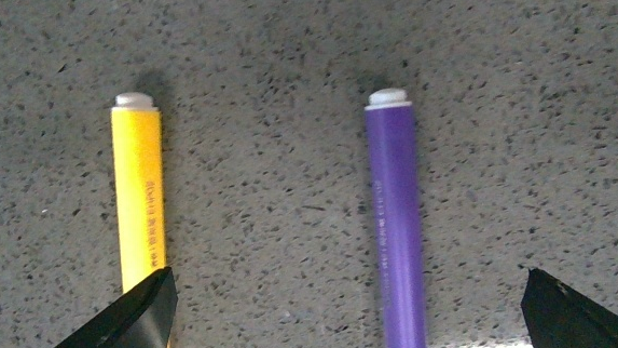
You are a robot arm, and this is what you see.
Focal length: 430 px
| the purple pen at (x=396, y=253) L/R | Right |
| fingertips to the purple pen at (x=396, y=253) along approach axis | 3.8 cm |
